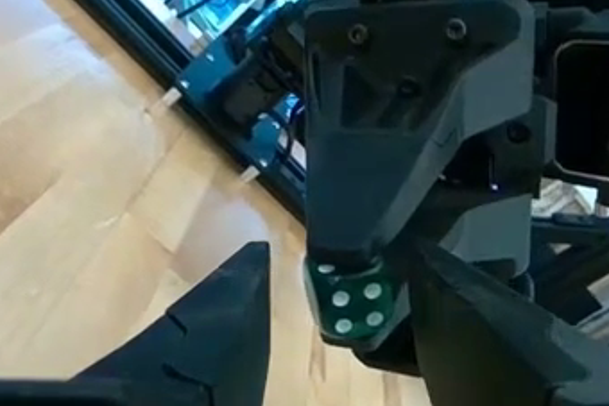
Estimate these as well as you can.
I need the approach-axis distance from the fingertips to the green die seen at (351, 306).
0.4 inches in the pointing direction.
how far is the green die seen at (351, 306) off the gripper line vertically in the hand cam
That's 0.6 inches down, gripper frame.
How far must I translate sideways so my jaws align with the green die seen at (351, 306)?
Something like 0.2 inches right.
